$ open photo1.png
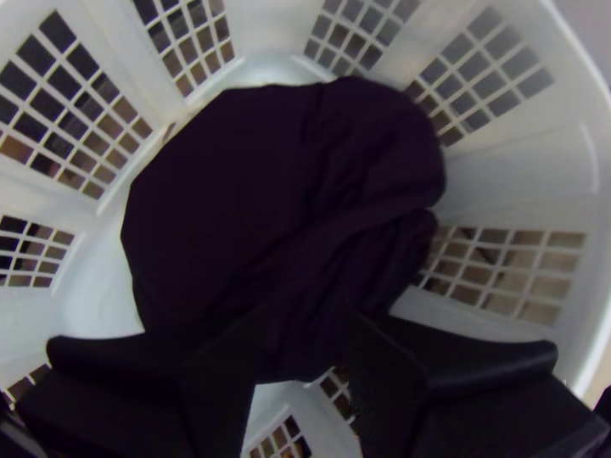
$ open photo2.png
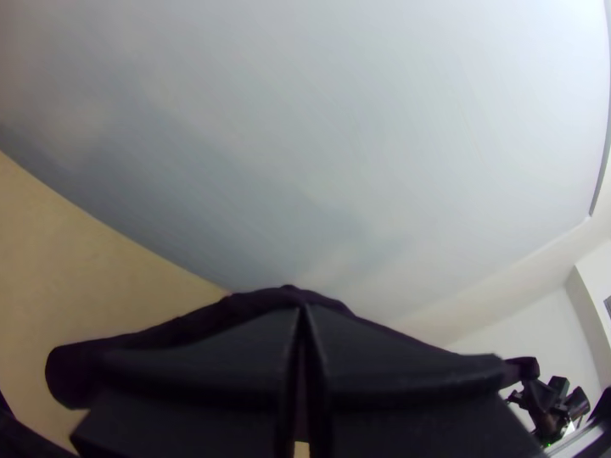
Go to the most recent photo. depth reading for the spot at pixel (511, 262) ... 41.4 in
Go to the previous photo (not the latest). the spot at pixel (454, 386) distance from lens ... 1.5 in
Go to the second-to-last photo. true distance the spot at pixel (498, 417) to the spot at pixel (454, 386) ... 0.4 in
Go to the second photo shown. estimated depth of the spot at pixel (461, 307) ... 52.0 in
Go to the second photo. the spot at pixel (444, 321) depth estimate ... 56.0 in
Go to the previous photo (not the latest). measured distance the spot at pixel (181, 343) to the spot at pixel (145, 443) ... 0.9 in
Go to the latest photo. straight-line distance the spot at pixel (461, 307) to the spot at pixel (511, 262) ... 15.2 in
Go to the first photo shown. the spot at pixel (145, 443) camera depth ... 1.1 in
